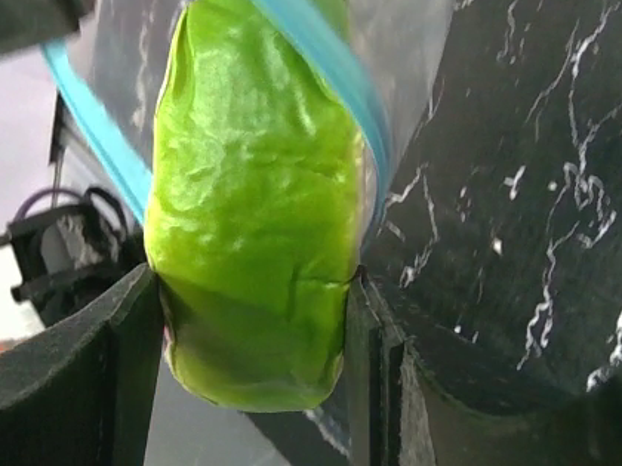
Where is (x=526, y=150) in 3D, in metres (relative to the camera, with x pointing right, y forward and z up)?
(0.106, 0.317, 0.041)

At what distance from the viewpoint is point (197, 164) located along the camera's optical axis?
0.411 feet

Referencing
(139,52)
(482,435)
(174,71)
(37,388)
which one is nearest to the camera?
(482,435)

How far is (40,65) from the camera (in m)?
0.707

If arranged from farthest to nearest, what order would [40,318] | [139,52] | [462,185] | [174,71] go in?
[139,52] → [40,318] → [462,185] → [174,71]

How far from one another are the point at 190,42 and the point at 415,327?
68 millimetres

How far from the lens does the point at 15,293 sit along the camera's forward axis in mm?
423

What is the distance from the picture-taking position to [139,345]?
119mm

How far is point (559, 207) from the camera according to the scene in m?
0.308

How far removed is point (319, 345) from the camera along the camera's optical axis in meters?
0.136

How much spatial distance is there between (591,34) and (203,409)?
1.396 feet

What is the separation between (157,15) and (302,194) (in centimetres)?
50.0

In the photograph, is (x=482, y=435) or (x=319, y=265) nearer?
(x=482, y=435)

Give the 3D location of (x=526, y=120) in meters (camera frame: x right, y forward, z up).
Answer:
(0.105, 0.316, 0.055)

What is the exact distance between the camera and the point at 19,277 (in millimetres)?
431

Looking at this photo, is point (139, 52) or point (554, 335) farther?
point (139, 52)

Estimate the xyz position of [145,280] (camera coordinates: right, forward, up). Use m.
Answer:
(-0.033, 0.129, -0.009)

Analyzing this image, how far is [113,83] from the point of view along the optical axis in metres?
0.643

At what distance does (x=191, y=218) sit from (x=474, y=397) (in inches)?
2.89

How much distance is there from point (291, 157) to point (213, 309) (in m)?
0.036

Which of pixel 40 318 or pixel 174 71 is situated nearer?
pixel 174 71

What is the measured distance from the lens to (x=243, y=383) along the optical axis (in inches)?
5.66

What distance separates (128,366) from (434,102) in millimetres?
282
